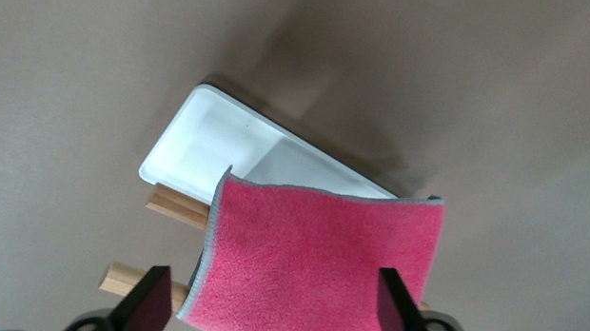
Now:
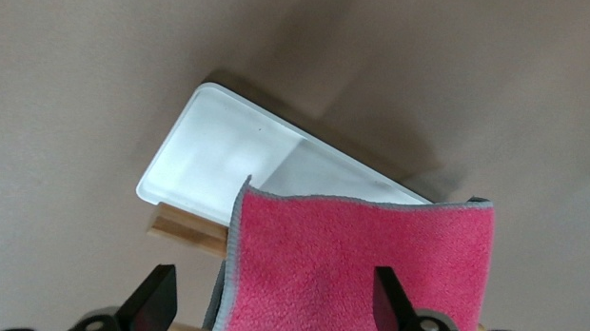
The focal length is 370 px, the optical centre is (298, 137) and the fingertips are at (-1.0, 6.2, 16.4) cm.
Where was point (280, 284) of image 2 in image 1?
[248, 253]
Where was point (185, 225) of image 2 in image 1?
[176, 202]
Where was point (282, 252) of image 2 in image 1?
[252, 228]
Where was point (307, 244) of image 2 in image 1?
[274, 224]
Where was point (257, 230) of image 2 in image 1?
[234, 210]
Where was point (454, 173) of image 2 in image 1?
[418, 173]
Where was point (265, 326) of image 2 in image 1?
[234, 285]
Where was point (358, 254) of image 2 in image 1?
[318, 235]
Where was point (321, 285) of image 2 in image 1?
[283, 257]
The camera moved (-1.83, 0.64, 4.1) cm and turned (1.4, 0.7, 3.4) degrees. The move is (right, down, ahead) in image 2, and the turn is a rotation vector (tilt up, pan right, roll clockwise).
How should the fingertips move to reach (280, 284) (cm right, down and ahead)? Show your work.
Match in image 1: (248, 253)
Lens distortion: small
Without the rotation = (248, 253) rotated by (-1.4, -0.7, -3.4) degrees = (250, 266)
Disparity in x = 250 - 280 = -30 px
Pixels from centre = 250 - 298 = -48 px
Depth = (focal length × move right - pixels from centre × move ahead) / disparity = (370 × (-1.83) - (-48) × 4.1) / (-30) = (-677.1 - (-196.8)) / (-30) = -480.3 / (-30) = 16.0 cm
Right of the camera = (x - centre x) × depth / focal length = (280 - 298) × 16.0 / 370 = -0.8 cm
Down from the camera = (y - centre y) × depth / focal length = (284 - 137) × 16.0 / 370 = 6.4 cm
Offset = (right, down, depth) - fingertips = (-0.8, 6.4, 16.0) - (-1.0, 6.2, 16.4) = (0.2, 0.2, -0.4) cm
Between the fingers? yes
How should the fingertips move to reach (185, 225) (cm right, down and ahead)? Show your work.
Match in image 1: (176, 202)
Lens distortion: small
Without the rotation = (176, 202) rotated by (-1.4, -0.7, -3.4) degrees = (175, 219)
Disparity in x = 175 - 185 = -10 px
Pixels from centre = 175 - 298 = -123 px
Depth = (focal length × move right - pixels from centre × move ahead) / disparity = (370 × (-1.83) - (-123) × 4.1) / (-10) = (-677.1 - (-504.3)) / (-10) = -172.8 / (-10) = 17.3 cm
Right of the camera = (x - centre x) × depth / focal length = (185 - 298) × 17.3 / 370 = -5.3 cm
Down from the camera = (y - centre y) × depth / focal length = (225 - 137) × 17.3 / 370 = 4.1 cm
Offset = (right, down, depth) - fingertips = (-5.3, 4.1, 17.3) - (-1.0, 6.2, 16.4) = (-4.3, -2.1, 0.9) cm
Between the fingers? no
